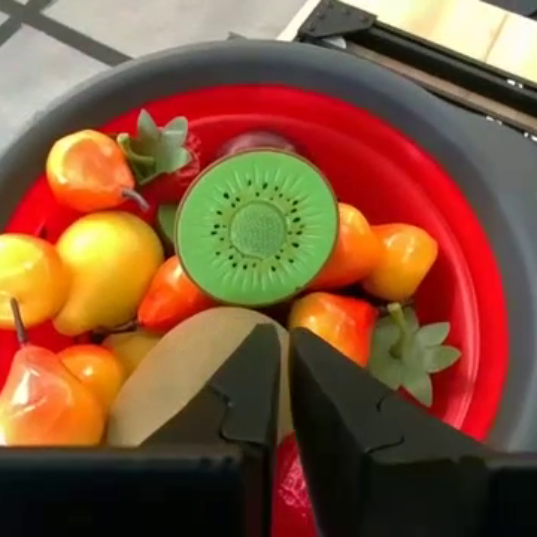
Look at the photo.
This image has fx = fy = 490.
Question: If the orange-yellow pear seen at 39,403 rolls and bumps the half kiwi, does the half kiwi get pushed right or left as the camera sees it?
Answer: right

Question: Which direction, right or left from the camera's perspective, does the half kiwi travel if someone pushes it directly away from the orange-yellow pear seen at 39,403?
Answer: right

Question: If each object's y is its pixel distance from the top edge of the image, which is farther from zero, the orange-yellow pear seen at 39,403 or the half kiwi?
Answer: the orange-yellow pear

